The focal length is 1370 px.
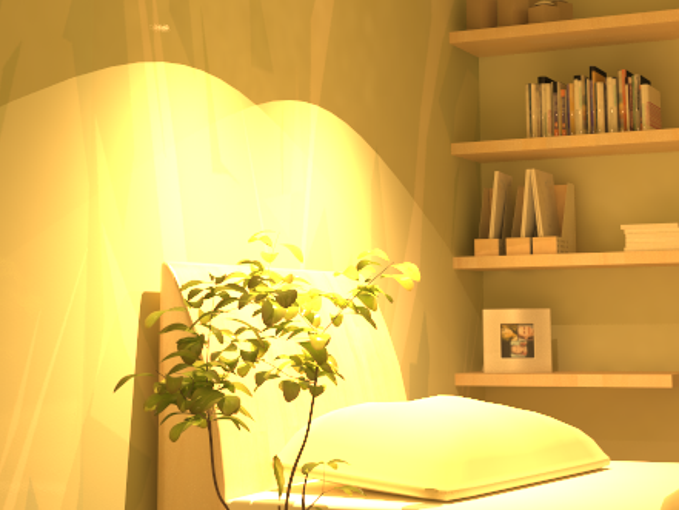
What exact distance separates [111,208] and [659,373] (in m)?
2.26

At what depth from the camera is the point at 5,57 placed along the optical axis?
2.66 meters

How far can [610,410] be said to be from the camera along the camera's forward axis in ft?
15.8

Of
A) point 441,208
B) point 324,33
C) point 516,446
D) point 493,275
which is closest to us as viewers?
point 516,446

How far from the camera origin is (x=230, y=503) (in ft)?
9.69

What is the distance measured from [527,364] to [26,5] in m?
2.54

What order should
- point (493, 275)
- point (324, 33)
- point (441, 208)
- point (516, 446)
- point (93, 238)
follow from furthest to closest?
point (493, 275)
point (441, 208)
point (324, 33)
point (516, 446)
point (93, 238)

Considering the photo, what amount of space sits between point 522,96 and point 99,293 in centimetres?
247

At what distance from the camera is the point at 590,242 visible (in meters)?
4.86

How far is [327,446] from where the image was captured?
3.06 m

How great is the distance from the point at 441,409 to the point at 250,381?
1.46ft

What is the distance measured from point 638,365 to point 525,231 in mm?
615

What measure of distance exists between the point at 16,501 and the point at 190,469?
440mm

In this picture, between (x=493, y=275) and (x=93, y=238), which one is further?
(x=493, y=275)

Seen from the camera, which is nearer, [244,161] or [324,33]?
[244,161]

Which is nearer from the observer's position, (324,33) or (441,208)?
(324,33)

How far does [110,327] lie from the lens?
9.71 ft

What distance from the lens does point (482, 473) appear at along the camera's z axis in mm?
2962

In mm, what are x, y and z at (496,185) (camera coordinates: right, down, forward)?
(549, -242, 4751)

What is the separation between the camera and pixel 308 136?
3.81m

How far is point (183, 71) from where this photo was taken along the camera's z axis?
3237 mm

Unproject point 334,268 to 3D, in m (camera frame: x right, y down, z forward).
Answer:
(-0.01, 0.04, 3.94)

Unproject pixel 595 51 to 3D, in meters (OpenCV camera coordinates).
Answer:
(0.93, -0.74, 4.88)
